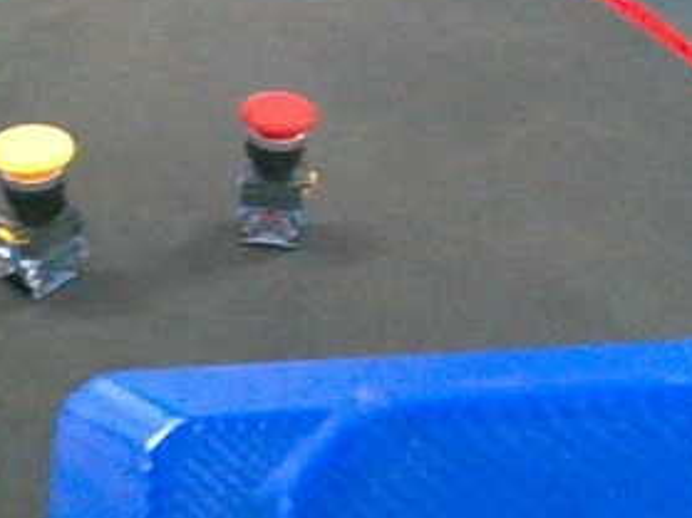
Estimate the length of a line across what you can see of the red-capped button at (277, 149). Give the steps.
True span ≈ 8.6 cm
Opposite edges: (273, 249), (281, 90)
Span in the image = √((281 − 273)² + (249 − 90)²) = 159 px
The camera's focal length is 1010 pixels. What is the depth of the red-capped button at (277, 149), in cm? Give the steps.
Distance from the camera = focal length × true span / span in the image = 1010 × 8.6 / 159 = 54.6 cm
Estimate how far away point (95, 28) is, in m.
0.808
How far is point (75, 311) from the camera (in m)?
0.494
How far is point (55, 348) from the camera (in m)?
0.470
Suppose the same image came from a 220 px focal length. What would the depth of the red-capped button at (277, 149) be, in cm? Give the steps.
Distance from the camera = focal length × true span / span in the image = 220 × 8.6 / 159 = 11.9 cm
